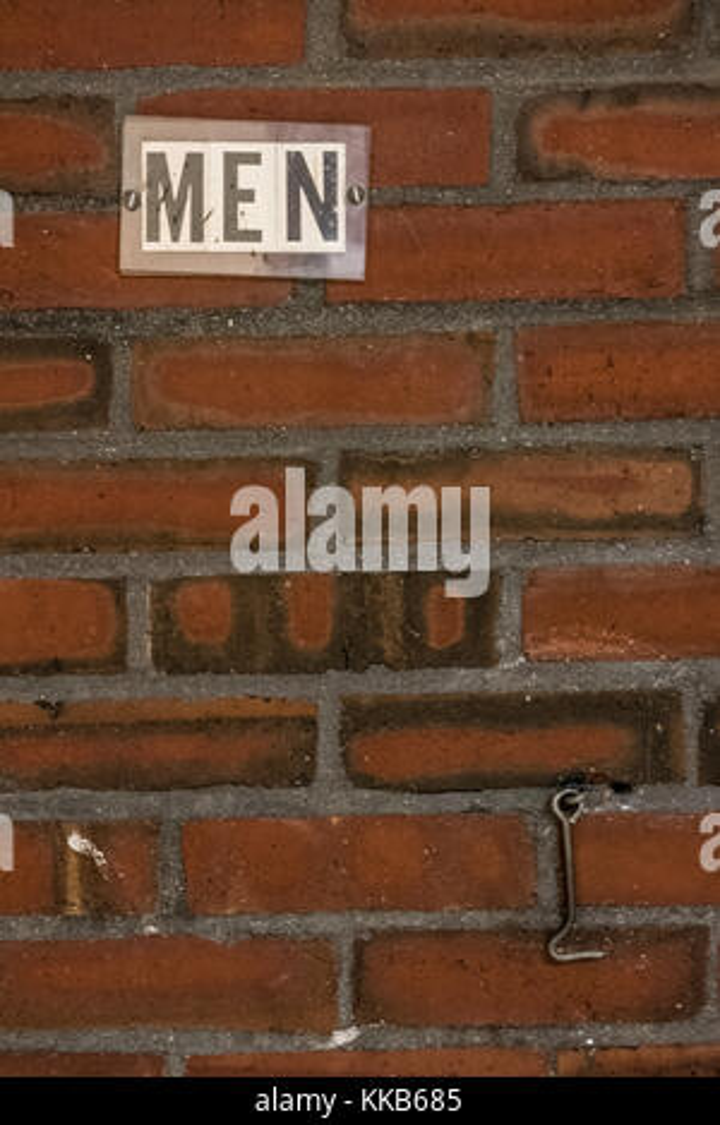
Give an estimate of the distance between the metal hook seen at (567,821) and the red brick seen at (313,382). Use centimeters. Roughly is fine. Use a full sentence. A straight line from the metal hook seen at (567,821) to the red brick seen at (313,382) would be 31 cm long.
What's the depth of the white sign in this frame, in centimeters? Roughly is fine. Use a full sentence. Measured from the camera, the white sign is 112 cm away.
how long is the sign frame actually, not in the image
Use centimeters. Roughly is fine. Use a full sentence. The real-world length of the sign frame comes to approximately 15 cm.
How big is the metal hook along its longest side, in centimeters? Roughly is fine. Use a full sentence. The longest measurement of the metal hook is around 11 cm.
